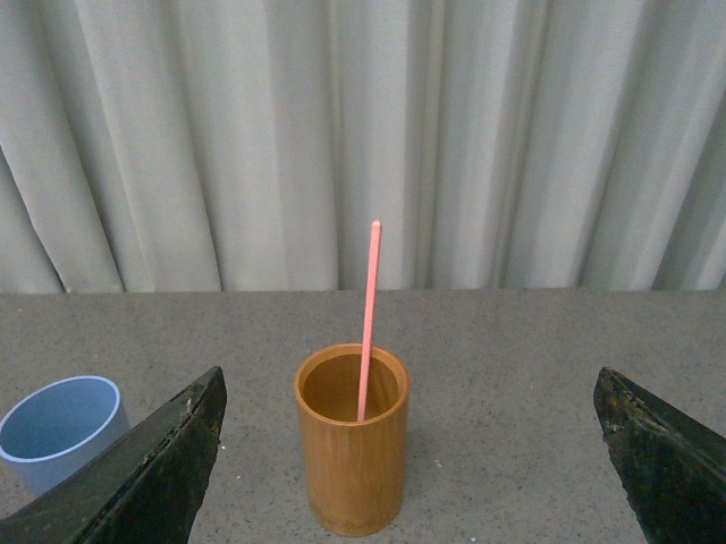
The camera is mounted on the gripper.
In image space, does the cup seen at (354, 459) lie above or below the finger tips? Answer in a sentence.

The cup seen at (354, 459) appears below the finger tips in the picture.

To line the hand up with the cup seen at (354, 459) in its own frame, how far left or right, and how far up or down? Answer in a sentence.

You'd move 14 mm left and 184 mm down.

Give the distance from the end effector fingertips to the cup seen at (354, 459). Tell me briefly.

Something like 221 mm.

